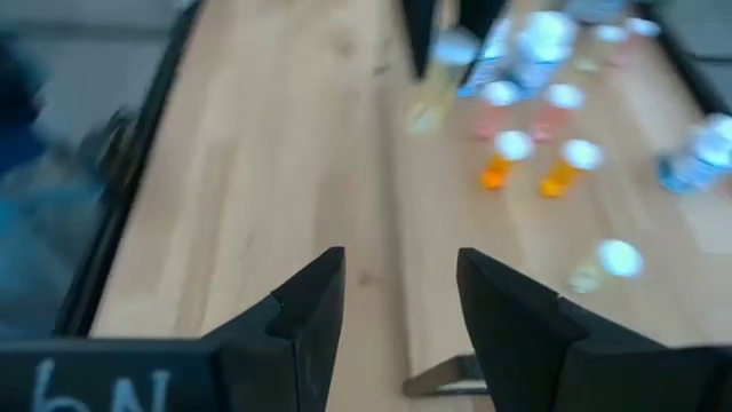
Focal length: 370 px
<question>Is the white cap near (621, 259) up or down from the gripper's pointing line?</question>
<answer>Down.</answer>
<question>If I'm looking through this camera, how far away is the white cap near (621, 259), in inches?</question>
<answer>10.7 inches.</answer>
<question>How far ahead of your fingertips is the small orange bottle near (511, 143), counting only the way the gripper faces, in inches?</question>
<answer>8.7 inches.</answer>
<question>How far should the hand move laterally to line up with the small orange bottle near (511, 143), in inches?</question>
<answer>Right: 4.6 inches.</answer>
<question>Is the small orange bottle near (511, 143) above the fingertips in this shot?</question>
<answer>Yes.</answer>
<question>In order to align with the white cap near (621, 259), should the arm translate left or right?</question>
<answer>Right.</answer>
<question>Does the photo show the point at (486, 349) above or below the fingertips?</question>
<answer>Below.</answer>
